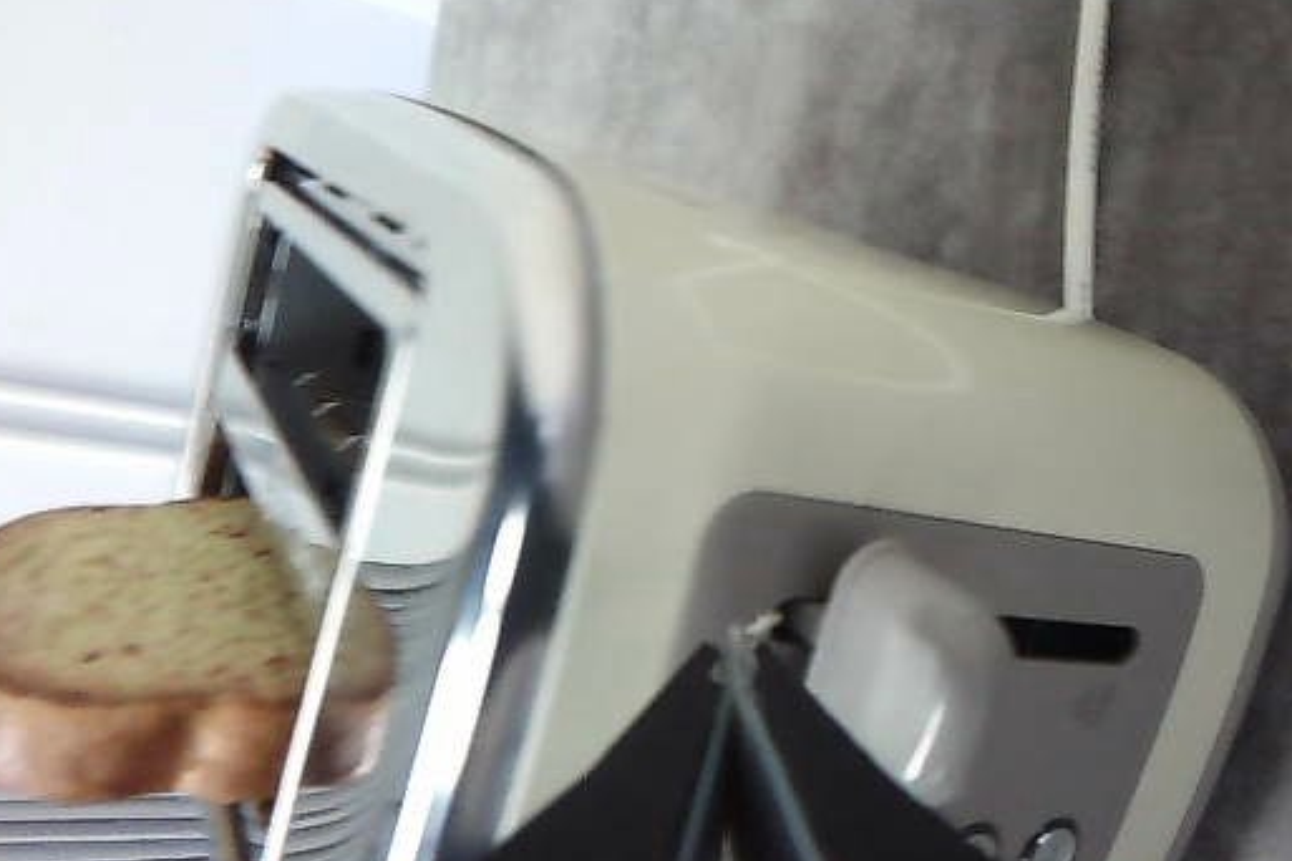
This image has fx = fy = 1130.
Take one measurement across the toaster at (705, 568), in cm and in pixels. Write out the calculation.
Real size ≈ 26.3 cm
Edges: (188, 452), (1247, 690)
Apparent size = √((1247 − 188)² + (690 − 452)²) = 1085 px
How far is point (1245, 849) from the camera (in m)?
0.245
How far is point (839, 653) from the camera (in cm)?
14.6
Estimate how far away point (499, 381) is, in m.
0.149
